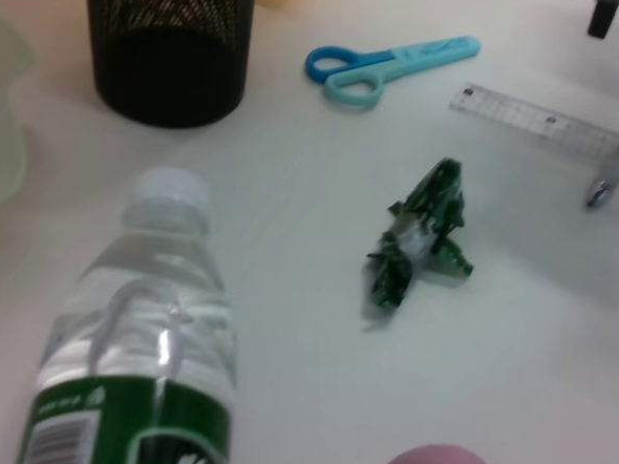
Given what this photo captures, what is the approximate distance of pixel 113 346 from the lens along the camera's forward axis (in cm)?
18.5

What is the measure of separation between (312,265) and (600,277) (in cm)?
14.0

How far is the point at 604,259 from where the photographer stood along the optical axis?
318 mm

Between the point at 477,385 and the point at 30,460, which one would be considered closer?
the point at 30,460

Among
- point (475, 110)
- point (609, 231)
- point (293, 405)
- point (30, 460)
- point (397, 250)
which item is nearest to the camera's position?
point (30, 460)

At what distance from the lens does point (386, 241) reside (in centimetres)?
28.4

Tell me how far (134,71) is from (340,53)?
5.26 inches

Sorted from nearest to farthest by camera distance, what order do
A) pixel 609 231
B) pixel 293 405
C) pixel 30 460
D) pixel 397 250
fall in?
pixel 30 460 < pixel 293 405 < pixel 397 250 < pixel 609 231

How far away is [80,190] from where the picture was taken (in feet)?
0.95

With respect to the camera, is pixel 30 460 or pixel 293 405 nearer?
pixel 30 460

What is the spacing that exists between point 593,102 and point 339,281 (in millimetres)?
230

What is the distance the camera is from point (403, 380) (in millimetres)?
255

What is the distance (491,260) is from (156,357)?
179mm

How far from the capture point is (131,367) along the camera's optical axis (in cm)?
17.8

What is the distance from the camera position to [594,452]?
25.0 cm

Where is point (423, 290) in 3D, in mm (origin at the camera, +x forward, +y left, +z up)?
(287, -51, -26)

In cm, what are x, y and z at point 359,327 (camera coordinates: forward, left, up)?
(26.8, -2.1, -4.0)

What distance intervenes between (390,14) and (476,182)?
0.16 meters

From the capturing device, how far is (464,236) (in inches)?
12.28

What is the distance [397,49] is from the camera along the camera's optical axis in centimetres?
39.2

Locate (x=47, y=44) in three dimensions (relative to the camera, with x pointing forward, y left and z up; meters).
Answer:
(0.352, 0.143, 0.103)

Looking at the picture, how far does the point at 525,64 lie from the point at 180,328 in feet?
1.05

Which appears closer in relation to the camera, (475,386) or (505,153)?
(475,386)
